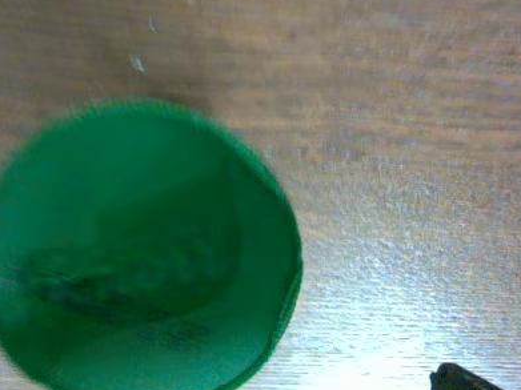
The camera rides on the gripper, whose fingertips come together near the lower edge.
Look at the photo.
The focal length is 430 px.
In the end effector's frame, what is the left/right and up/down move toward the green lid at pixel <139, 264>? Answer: It's 1.4 cm to the left and 2.6 cm up in the gripper's frame.
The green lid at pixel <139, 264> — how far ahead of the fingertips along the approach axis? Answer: It's 0.9 cm.
